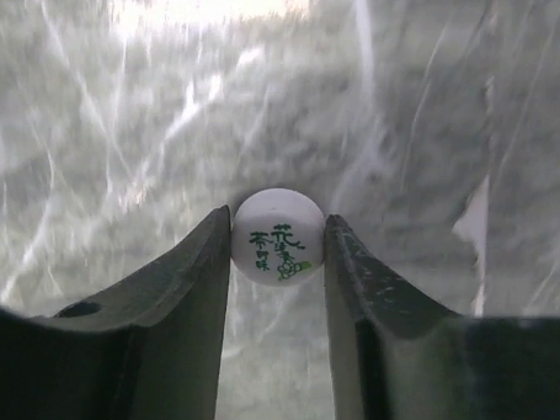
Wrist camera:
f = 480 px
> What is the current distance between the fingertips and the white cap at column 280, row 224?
7 mm
